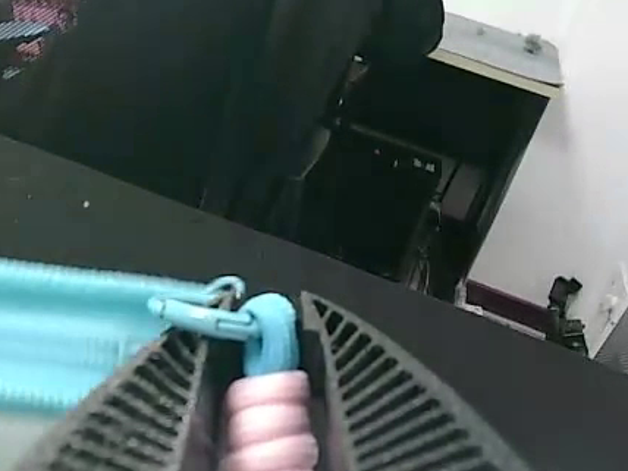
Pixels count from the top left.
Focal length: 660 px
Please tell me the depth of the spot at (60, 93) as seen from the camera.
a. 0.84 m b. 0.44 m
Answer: a
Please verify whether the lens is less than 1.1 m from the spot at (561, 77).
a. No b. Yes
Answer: a
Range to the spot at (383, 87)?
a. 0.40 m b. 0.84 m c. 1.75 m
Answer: c
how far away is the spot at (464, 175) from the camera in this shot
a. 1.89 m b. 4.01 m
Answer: a
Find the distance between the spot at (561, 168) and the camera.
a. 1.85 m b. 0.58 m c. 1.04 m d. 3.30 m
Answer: a
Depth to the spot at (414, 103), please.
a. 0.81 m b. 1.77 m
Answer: b
